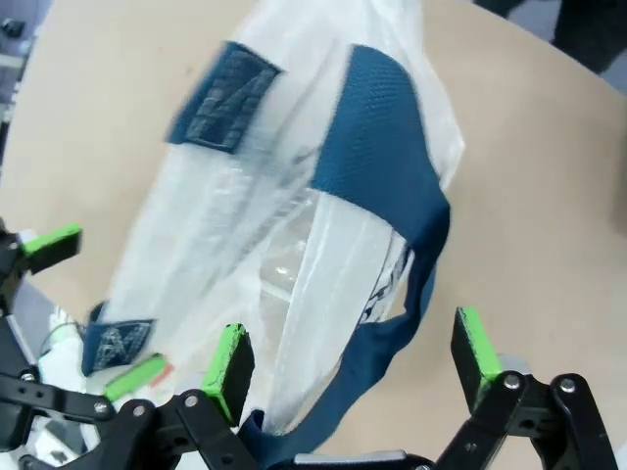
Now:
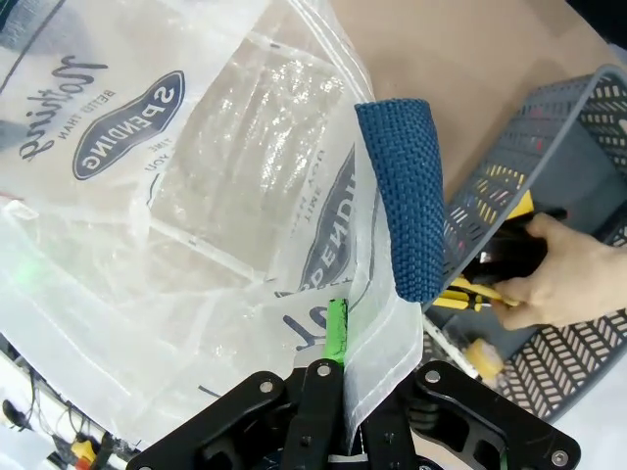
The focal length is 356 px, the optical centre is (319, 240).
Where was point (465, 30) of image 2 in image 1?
[512, 135]
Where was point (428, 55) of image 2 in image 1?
[484, 168]
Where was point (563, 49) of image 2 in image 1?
[595, 128]
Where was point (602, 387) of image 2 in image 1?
out of view
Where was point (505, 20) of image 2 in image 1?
[543, 114]
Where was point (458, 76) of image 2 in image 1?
[512, 182]
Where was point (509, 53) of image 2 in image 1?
[551, 147]
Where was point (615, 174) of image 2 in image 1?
out of view
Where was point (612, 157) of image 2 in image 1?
out of view
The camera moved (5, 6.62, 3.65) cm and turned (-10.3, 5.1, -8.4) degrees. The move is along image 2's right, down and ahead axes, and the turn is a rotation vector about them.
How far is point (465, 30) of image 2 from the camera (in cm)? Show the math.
Match in image 1: (512, 135)
Lens distortion: too large to triangulate
Depth ≈ 28.7 cm
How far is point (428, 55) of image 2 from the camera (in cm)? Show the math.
Match in image 1: (484, 168)
Lens distortion: too large to triangulate
Depth ≈ 29.8 cm
